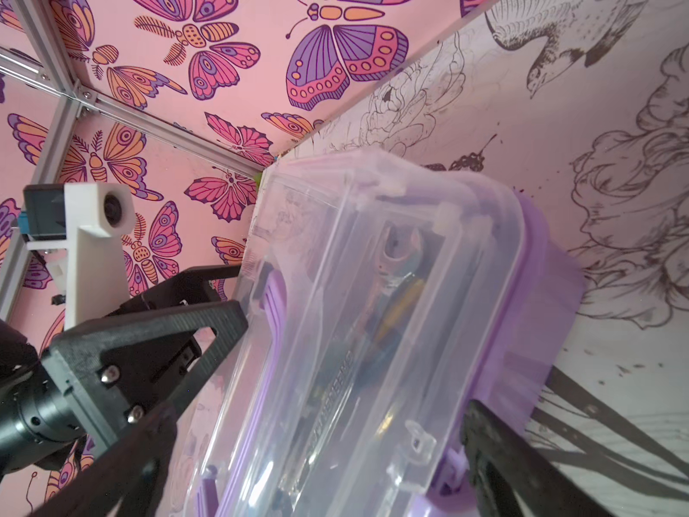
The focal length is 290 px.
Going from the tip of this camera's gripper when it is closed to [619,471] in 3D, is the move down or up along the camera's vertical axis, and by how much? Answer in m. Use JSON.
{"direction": "down", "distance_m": 0.034}

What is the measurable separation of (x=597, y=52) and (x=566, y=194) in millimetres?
81

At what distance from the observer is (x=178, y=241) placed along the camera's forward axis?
0.652 meters

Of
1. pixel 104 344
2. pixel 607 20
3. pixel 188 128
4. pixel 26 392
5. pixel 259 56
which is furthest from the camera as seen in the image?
pixel 188 128

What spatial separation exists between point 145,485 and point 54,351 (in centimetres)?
7.6

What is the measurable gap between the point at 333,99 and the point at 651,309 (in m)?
0.423

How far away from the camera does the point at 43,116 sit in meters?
0.489

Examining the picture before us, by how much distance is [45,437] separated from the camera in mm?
156

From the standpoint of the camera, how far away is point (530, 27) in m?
0.218

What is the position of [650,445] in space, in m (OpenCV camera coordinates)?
(0.122, 0.070, 0.131)

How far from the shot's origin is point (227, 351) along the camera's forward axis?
13.9 centimetres

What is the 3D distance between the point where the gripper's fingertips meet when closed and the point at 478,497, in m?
0.051

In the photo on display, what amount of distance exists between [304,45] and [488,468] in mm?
424

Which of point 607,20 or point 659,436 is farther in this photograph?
point 607,20

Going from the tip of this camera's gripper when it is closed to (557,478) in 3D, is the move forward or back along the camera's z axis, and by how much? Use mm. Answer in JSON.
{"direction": "back", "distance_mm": 25}

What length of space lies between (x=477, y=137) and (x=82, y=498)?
0.268m

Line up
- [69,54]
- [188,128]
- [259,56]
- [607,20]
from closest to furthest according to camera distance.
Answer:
[607,20]
[259,56]
[69,54]
[188,128]

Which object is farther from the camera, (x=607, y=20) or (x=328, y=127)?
(x=328, y=127)

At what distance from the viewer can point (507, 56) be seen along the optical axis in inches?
8.91

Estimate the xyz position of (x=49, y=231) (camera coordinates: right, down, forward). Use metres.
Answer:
(-0.172, -0.015, 0.152)

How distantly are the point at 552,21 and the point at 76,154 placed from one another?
76.5 centimetres

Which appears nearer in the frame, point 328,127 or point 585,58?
point 585,58

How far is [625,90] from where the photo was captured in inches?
6.52

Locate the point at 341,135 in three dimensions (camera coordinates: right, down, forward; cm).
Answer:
(-0.7, -16.0, 40.3)

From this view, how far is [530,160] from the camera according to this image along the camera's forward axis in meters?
0.195

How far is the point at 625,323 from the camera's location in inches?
5.70

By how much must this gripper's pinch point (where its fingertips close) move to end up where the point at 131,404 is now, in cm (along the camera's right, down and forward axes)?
(-9.1, 1.4, 3.1)
